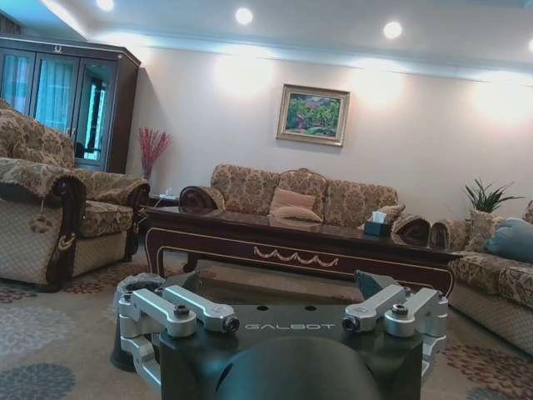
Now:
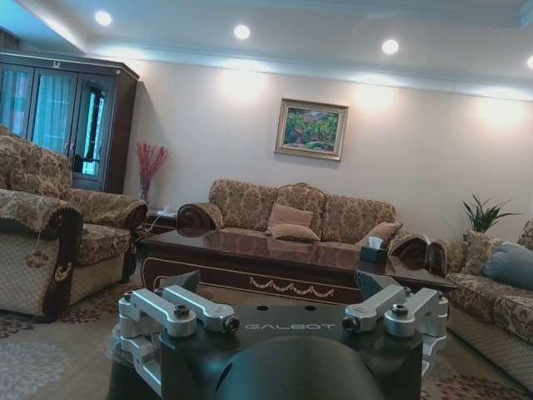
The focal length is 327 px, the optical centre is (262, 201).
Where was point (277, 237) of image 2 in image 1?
[280, 217]
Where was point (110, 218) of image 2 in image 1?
[112, 196]
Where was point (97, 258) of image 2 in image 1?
[99, 231]
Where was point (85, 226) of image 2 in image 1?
[88, 201]
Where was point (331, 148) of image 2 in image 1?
[333, 134]
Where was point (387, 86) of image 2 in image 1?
[389, 71]
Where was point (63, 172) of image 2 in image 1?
[65, 151]
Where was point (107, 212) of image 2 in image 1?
[110, 190]
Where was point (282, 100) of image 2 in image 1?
[284, 86]
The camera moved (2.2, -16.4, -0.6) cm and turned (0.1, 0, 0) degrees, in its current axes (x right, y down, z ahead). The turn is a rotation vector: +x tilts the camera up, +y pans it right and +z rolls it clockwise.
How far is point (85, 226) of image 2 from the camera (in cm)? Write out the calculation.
Match in image 1: (88, 201)
Lens distortion: small
Corrected for the turn = (88, 201) rotated by (-0.1, 0, 0) degrees = (88, 202)
Parallax in y = 202 - 226 = -24 px
Pixels from centre = 202 - 201 = 1 px
Depth = (focal length * move down - pixels from centre * move ahead) / parallax = (327 * (-16.4) - 1 * (-0.6)) / (-24) = (-5362.8 - (-0.6)) / (-24) = -5362.2 / (-24) = 223.4 cm
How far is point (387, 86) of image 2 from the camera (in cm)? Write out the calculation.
Match in image 1: (389, 71)
Lens distortion: small
Corrected for the turn = (389, 71) rotated by (-0.1, 0, 0) degrees = (389, 72)
Parallax in y = 72 - 86 = -14 px
Pixels from centre = 72 - 201 = -129 px
Depth = (focal length * move down - pixels from centre * move ahead) / parallax = (327 * (-16.4) - (-129) * (-0.6)) / (-14) = (-5362.8 - 77.4) / (-14) = -5440.2 / (-14) = 388.6 cm
